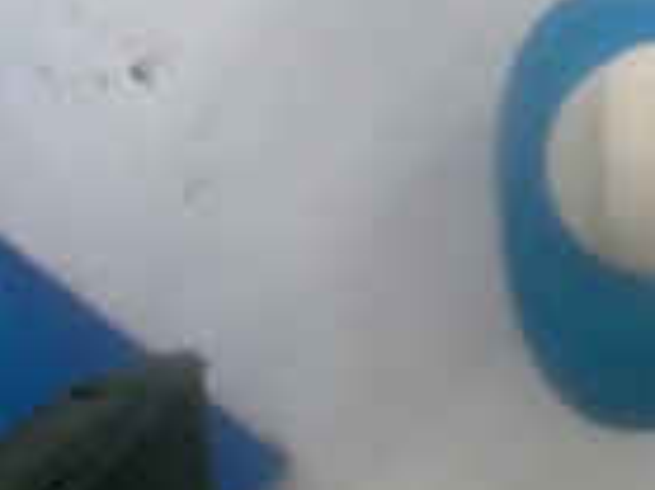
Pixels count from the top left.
[request] How far does the point at (534, 402) lie from the point of view of this shot in centimeters? Roughly is fine. Reply in plain English.
[reply] The point at (534, 402) sits about 34 centimetres away.
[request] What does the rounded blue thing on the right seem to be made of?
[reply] It looks like smooth plastic, though the blur makes it hard to be certain.
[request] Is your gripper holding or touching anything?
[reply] No held object can be seen, but only a small part of what may be the gripper is in view, so I can't be sure.
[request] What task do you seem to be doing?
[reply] Possibly approaching a blue-rimmed object
[request] The point at (384, 115) — depth in centimeters? Roughly is fine. Reply in plain English.
[reply] Its depth is about 35 centimetres.
